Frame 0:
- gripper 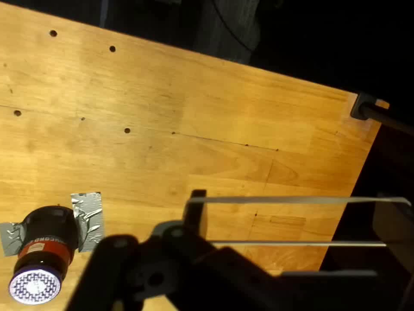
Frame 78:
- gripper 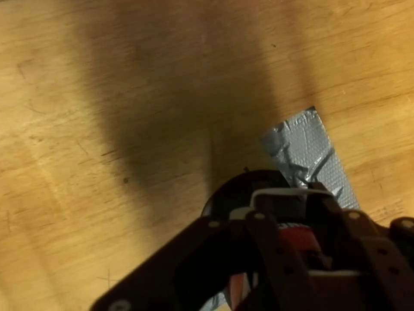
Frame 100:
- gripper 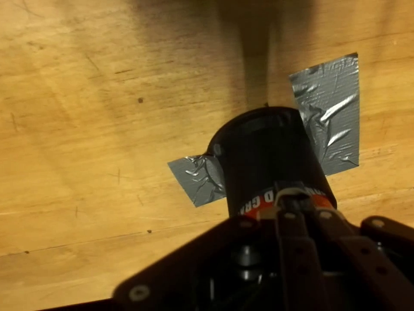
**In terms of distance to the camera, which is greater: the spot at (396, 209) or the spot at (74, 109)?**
The spot at (396, 209).

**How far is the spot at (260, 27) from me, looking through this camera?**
196 millimeters.

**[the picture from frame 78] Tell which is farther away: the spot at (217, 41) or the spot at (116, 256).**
The spot at (116, 256).

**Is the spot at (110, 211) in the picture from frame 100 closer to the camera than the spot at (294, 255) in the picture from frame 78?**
No.

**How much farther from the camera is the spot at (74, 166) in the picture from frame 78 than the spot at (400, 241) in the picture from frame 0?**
110 millimeters.

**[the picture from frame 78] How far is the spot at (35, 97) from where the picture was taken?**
228 millimeters.

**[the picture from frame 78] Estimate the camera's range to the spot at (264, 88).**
232 millimeters.

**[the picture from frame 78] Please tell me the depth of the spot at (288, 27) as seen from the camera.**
223 millimeters.

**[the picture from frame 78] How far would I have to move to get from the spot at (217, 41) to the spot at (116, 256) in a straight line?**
182 millimeters.

